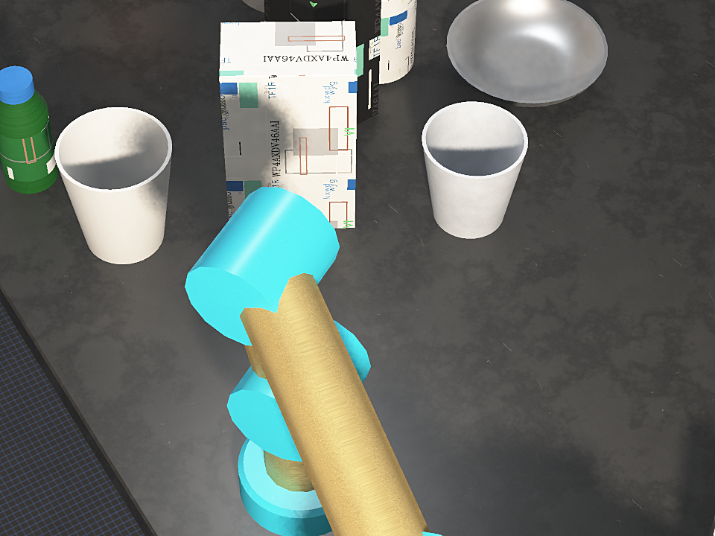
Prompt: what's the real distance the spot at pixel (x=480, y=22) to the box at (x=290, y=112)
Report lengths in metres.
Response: 0.30 meters

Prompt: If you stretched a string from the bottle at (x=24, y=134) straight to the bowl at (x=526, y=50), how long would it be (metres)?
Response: 0.45 meters

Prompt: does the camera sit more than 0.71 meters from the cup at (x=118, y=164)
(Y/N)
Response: Y

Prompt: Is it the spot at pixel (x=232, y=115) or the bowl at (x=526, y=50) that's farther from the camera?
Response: the bowl at (x=526, y=50)

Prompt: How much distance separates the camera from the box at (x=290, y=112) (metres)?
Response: 1.37 meters

